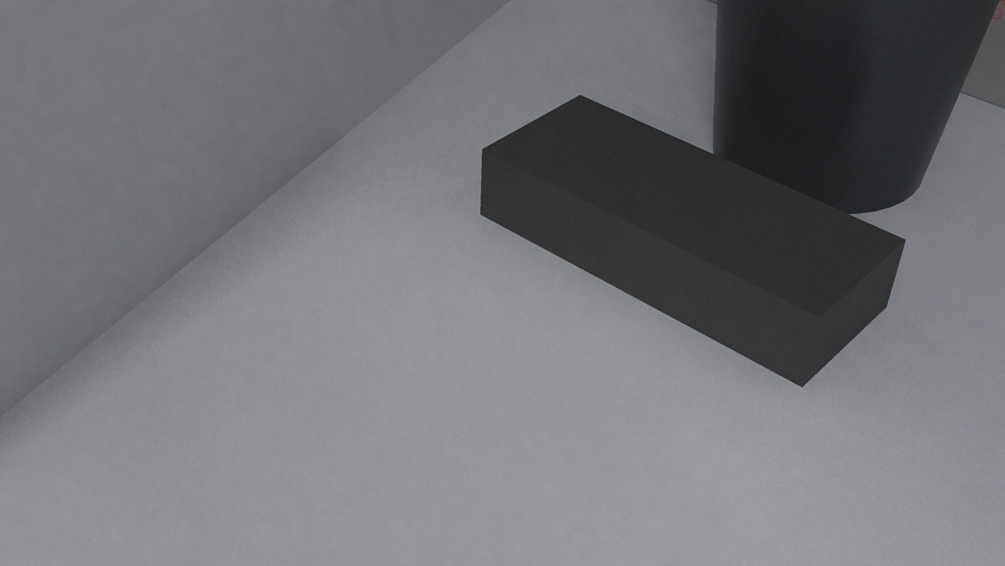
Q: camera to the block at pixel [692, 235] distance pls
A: 27.4 centimetres
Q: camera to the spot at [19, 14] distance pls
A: 22.1 centimetres
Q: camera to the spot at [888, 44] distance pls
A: 28.2 centimetres
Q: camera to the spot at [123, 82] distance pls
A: 25.1 centimetres
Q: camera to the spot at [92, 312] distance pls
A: 26.5 centimetres
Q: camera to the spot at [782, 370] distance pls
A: 26.6 centimetres
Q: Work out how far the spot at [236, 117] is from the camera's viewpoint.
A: 29.1 centimetres
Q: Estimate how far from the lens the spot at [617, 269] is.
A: 28.7 centimetres
